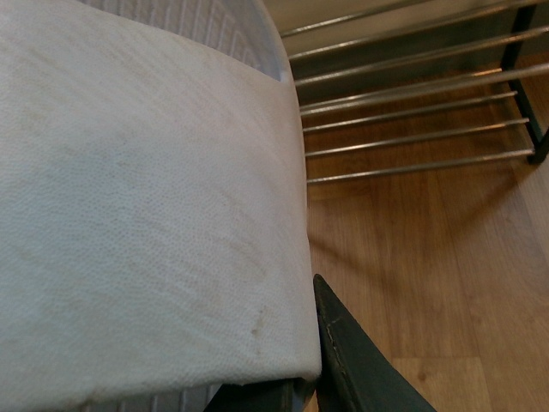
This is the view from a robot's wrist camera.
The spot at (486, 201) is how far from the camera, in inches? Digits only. 19.8
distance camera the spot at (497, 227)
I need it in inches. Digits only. 19.0
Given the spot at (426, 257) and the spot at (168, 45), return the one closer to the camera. spot at (168, 45)
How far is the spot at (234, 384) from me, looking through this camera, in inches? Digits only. 2.2
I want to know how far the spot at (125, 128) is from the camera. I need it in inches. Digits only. 2.4
